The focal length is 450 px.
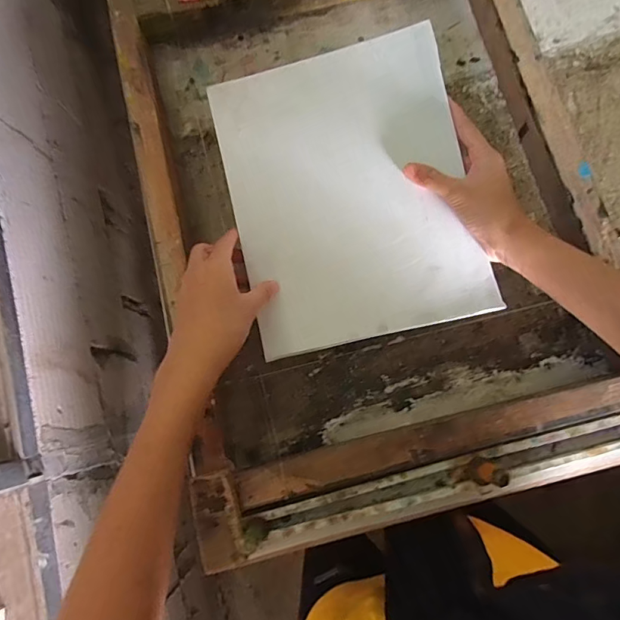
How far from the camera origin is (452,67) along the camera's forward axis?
48.6 cm

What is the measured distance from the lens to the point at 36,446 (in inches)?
25.06

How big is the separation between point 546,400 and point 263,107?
35.5cm

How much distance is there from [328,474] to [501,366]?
0.195 meters

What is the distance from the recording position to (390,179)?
1.316 ft

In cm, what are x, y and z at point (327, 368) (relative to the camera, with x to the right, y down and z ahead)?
(1.7, 5.5, 42.3)

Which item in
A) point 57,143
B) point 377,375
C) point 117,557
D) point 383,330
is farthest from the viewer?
point 57,143

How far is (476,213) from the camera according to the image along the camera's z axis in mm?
365

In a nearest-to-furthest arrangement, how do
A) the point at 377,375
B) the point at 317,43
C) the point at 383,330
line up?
1. the point at 383,330
2. the point at 377,375
3. the point at 317,43

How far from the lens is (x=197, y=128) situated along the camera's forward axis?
47.4 cm

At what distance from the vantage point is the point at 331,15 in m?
0.502

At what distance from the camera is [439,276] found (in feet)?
1.279

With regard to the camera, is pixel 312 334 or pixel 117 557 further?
pixel 312 334

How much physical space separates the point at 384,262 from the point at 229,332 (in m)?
0.159

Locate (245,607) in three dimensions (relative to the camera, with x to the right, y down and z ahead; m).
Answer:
(-0.165, 0.767, 1.156)

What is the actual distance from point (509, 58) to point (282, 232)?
28.8 cm

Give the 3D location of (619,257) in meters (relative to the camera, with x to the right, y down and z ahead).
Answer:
(0.269, -0.046, 0.386)

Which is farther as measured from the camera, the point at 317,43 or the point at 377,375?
the point at 317,43

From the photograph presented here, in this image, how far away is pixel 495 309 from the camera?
0.378 meters

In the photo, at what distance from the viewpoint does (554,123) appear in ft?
1.359

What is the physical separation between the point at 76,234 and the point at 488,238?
85.5 centimetres

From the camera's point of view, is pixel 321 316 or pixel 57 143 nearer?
pixel 321 316

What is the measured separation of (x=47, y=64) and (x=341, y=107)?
3.178 feet
